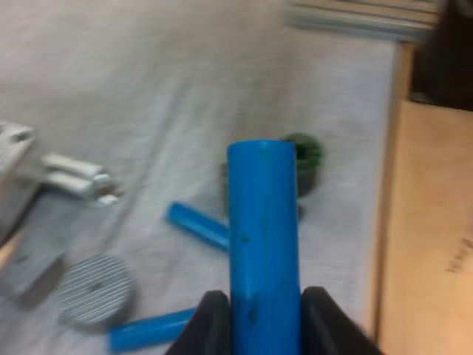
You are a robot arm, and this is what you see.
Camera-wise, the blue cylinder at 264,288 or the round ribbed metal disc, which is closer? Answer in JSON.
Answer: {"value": "blue cylinder"}
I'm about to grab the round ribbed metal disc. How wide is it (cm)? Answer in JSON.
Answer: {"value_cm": 4.9}
